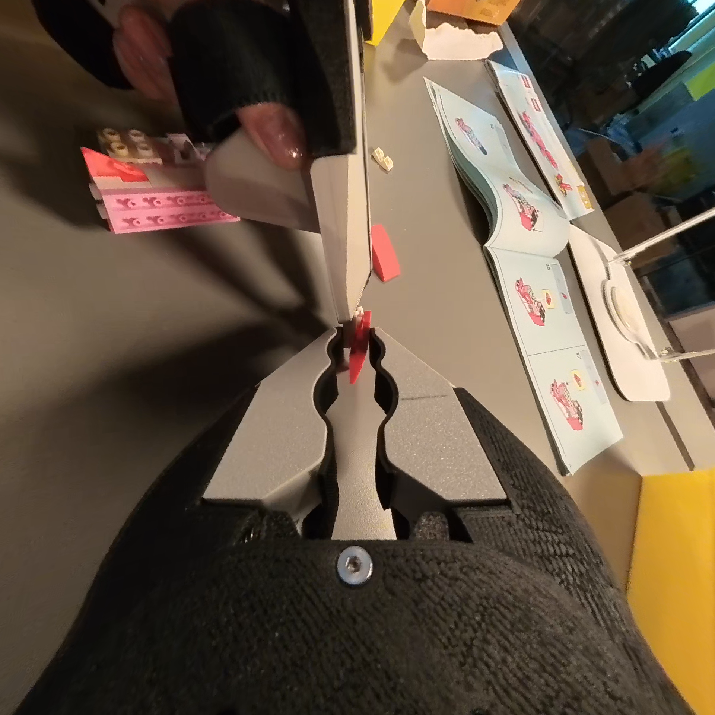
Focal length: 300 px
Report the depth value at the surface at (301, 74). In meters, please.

Roughly 0.084 meters.

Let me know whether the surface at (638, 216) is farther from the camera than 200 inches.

No.

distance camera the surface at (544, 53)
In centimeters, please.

Roughly 308.5 centimeters.

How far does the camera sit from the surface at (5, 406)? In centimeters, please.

Roughly 9.3 centimeters.

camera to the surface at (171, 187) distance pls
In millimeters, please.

Roughly 116 millimeters.

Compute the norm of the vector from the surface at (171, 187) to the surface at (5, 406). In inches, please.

Roughly 3.6 inches.

